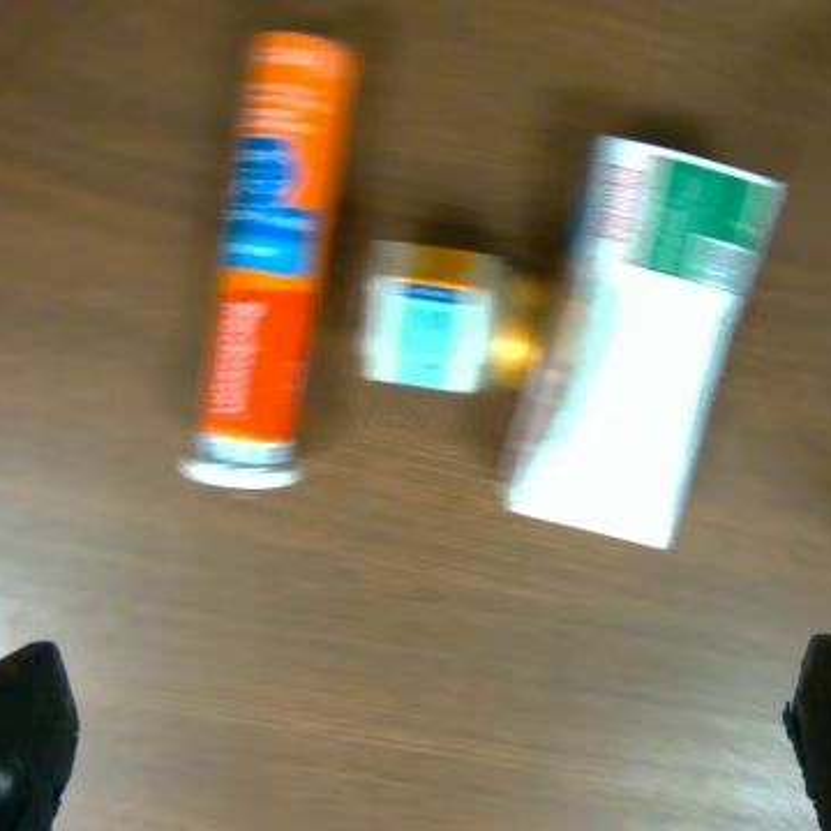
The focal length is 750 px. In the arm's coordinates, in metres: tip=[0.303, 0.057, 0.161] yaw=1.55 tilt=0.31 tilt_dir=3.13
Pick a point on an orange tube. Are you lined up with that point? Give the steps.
Orange tube: pixel (303, 68)
Where the gripper would land: (441, 442)
Offset right in the image ~ -0.041 m
Offset up in the image ~ 0.117 m
Image right, in the arm's axes = (cos(yaw), sin(yaw)) = (cos(1.55), sin(1.55)) = (0.021, 1.000)
Image up, in the arm's axes = (-sin(yaw), cos(yaw)) = (-1.000, 0.021)
Move = offset right * image right + offset up * image up = -0.041 * (0.021, 1.000) + 0.117 * (-1.000, 0.021) = (-0.118, -0.039) m
Goal = tip + move = (0.303, 0.057) + (-0.118, -0.039) = (0.185, 0.018) m
Distance to move = sqrt((-0.118)**2 + (-0.039)**2) = 0.124 m
Lined up (within 0.02 m)? 0.124 >= 0.02, so no
